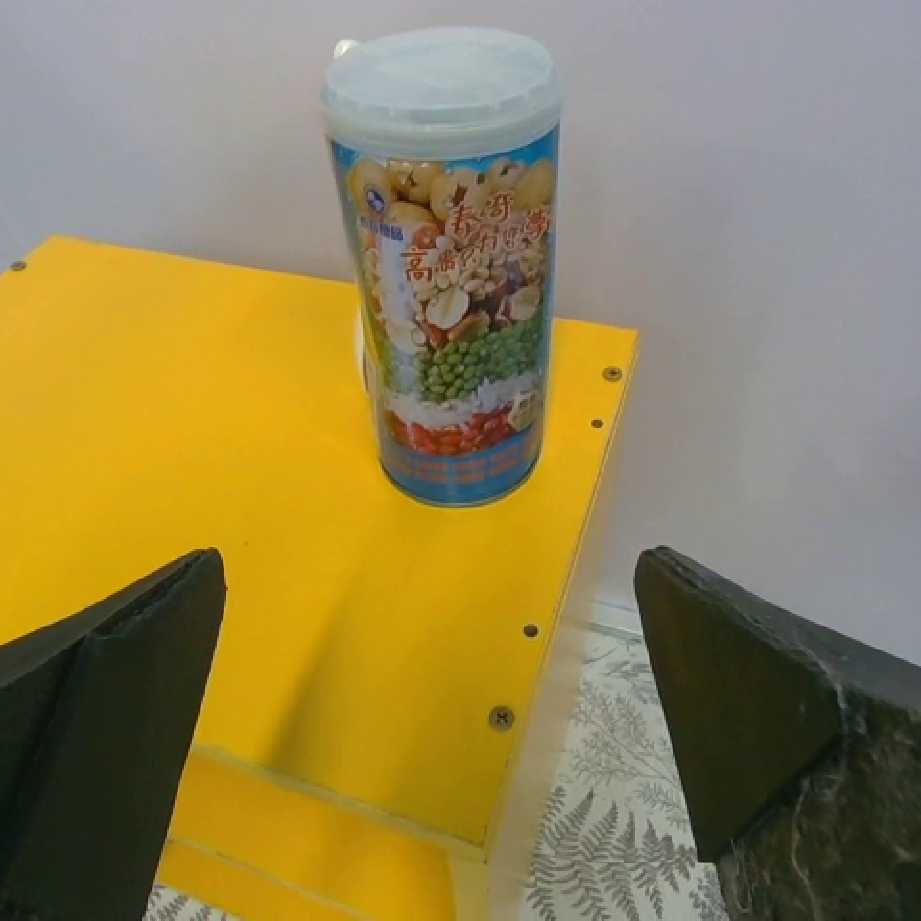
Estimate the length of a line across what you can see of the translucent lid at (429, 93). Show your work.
Real size ~ 6.2 cm
Opposite edges: (323, 93), (561, 93)
Apparent size = 561 - 323 = 238 px
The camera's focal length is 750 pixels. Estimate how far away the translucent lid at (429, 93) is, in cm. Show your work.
Distance = focal length * real size / apparent size = 750 * 6.2 / 238 = 19.5 cm
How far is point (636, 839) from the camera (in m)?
0.52
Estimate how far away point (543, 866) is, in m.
0.51
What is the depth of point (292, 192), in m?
0.46
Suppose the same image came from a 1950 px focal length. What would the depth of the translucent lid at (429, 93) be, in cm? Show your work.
Distance = focal length * real size / apparent size = 1950 * 6.2 / 238 = 50.8 cm
